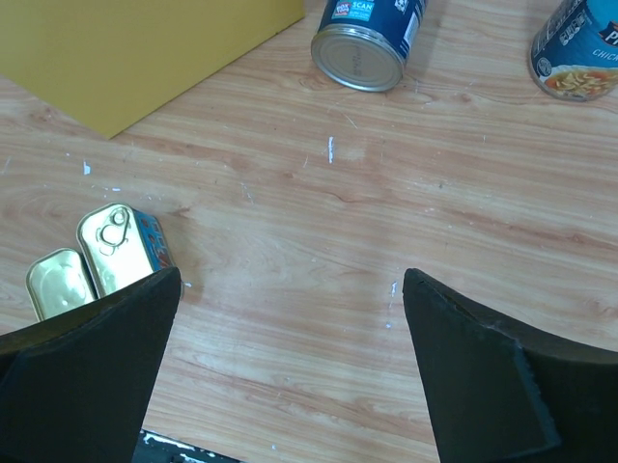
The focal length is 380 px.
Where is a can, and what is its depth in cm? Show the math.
Location: (361, 43)
Endpoints: (322, 21), (409, 51)
Apparent size = sqrt((409 - 322)^2 + (51 - 21)^2) = 92 px
Real size: about 7.5 cm
Distance = focal length * real size / apparent size = 380 * 7.5 / 92 = 31.0 cm
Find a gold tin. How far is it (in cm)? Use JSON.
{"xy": [59, 285], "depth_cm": 31.9}
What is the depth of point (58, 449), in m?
0.080
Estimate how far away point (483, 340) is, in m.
0.083
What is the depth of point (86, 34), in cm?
27.0
